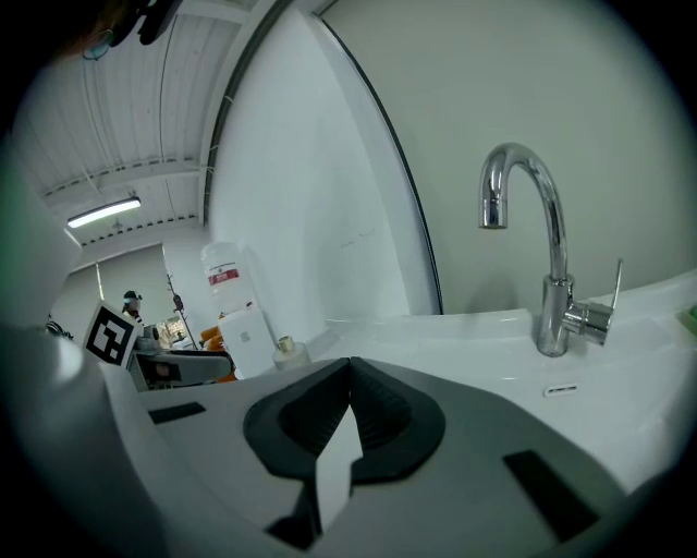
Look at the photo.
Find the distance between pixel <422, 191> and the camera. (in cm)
38 cm.
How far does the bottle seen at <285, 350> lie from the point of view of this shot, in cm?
I'd estimate 28 cm.
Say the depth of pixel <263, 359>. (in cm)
That's 98 cm.
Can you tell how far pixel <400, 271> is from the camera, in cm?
That's 33 cm.
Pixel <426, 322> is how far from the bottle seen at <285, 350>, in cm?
roughly 27 cm
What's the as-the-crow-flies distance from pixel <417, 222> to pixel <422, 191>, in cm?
~9 cm
